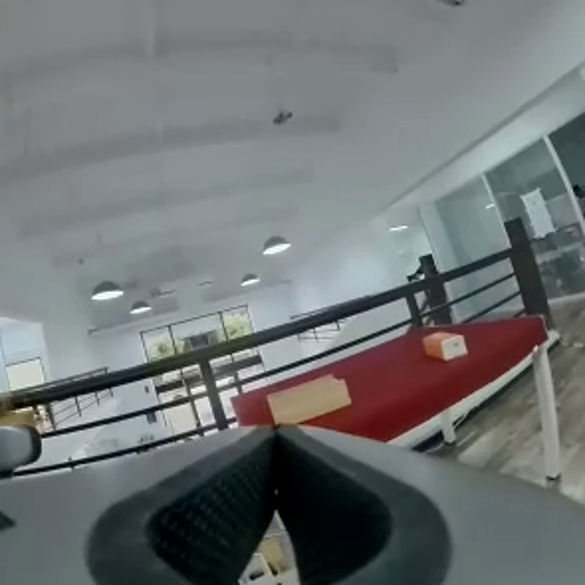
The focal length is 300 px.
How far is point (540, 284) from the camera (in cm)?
233.7
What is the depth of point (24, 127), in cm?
258.7
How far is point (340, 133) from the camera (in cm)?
456.1
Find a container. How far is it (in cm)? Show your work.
Location: (310, 399)
Edges: (270, 413), (345, 388)
Size in pixels = sqrt((345 - 270)^2 + (413 - 388)^2) = 79 px
Real size ≈ 23.9 cm
Depth = focal length * real size / size in pixels = 300 * 23.9 / 79 = 90.8 cm
